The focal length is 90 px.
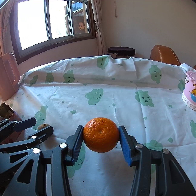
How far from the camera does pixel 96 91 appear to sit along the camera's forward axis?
24.7 cm

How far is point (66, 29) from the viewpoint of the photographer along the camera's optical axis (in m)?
1.285

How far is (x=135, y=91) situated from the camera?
0.229 m

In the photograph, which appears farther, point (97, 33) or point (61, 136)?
point (97, 33)

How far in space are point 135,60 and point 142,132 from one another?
0.776 ft

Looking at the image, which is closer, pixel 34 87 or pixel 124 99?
pixel 124 99

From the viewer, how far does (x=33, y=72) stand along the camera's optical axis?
0.340 metres

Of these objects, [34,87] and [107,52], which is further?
[107,52]

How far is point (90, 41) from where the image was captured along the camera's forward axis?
1.766m

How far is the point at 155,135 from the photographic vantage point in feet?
0.413

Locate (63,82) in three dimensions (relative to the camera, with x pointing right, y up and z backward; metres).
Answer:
(-0.117, 0.054, -0.302)

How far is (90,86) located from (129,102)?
0.123m

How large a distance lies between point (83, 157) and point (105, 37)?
2.510 m

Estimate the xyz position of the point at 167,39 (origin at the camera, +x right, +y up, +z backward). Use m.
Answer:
(1.546, 1.359, -1.327)

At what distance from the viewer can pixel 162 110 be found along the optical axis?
6.65 inches

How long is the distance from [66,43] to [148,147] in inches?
64.77

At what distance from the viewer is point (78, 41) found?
58.10 inches
